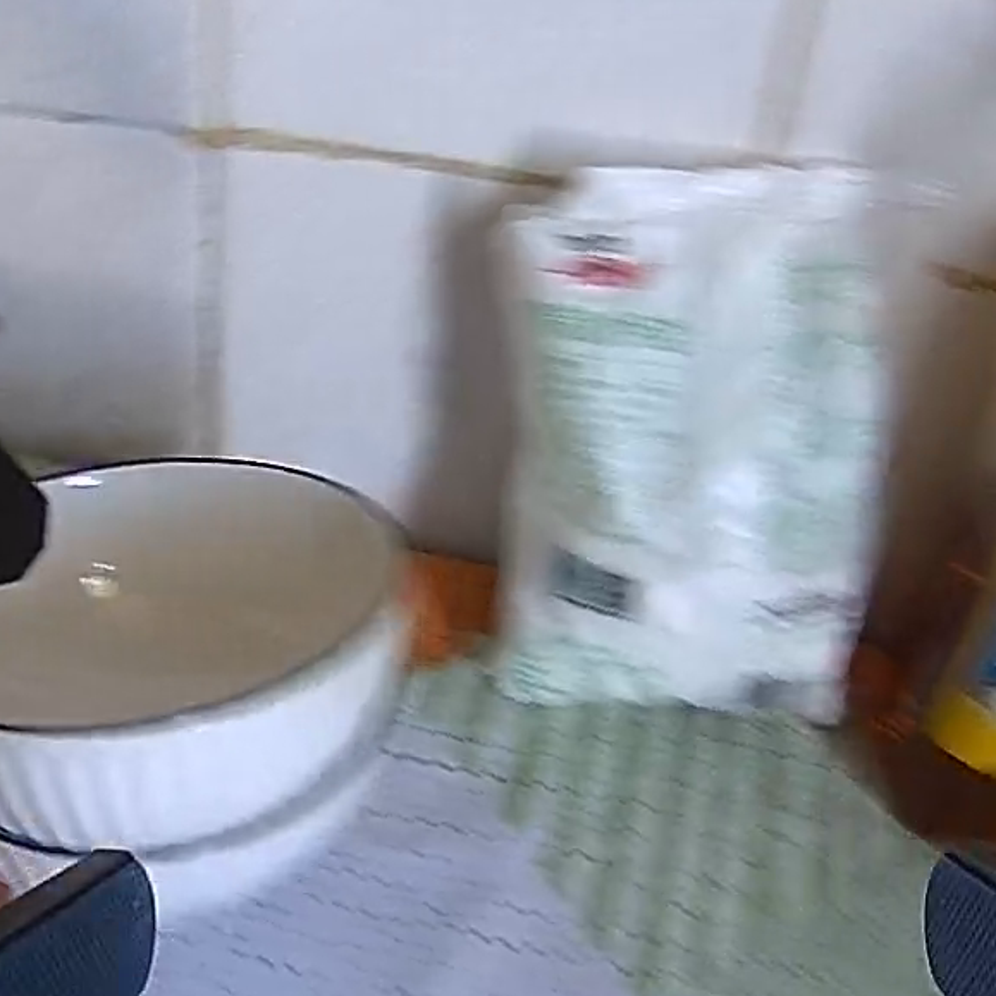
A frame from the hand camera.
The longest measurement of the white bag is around 143 mm.
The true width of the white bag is 94 mm.
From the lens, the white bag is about 316 mm away.
